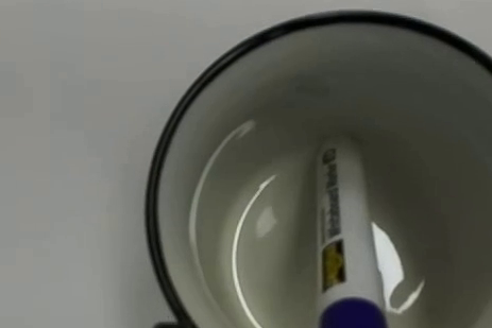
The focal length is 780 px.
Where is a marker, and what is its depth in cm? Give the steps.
Position in the image: (354, 288)
Opposite edges: (318, 315), (384, 312)
Size in the image = sqrt((384 - 318)**2 + (315 - 312)**2) = 66 px
Actual size ~ 1.4 cm
Depth = focal length * actual size / size in the image = 780 * 1.4 / 66 = 16.5 cm
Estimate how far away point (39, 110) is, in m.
0.276
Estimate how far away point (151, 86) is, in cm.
27.5
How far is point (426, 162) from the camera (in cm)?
21.3
